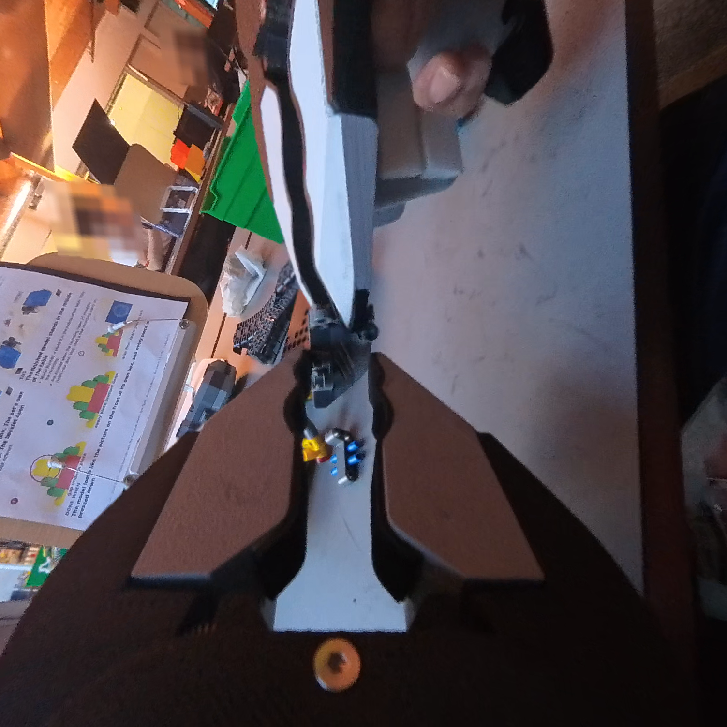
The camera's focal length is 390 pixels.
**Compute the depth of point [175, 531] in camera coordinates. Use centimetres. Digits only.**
6.7

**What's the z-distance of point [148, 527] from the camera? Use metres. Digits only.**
0.067

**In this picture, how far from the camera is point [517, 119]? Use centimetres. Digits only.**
21.5

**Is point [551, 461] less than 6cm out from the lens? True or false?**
false

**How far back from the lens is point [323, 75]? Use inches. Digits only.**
4.5

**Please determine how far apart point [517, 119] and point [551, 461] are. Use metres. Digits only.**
0.178

